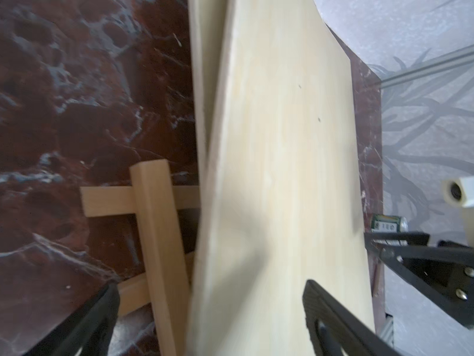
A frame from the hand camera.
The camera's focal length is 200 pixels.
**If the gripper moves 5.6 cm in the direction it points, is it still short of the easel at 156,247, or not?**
No

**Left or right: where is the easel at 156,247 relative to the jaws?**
Left

